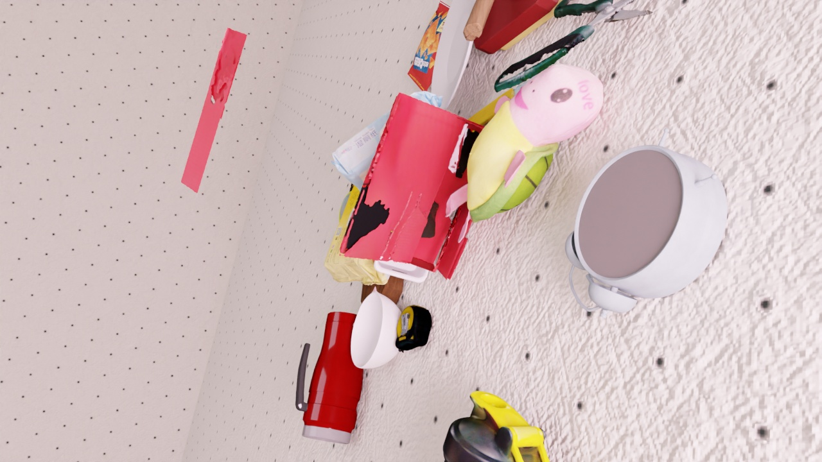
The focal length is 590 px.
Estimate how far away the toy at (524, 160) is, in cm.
66.0
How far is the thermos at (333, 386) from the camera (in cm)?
95.6
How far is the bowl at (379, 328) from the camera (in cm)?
89.3
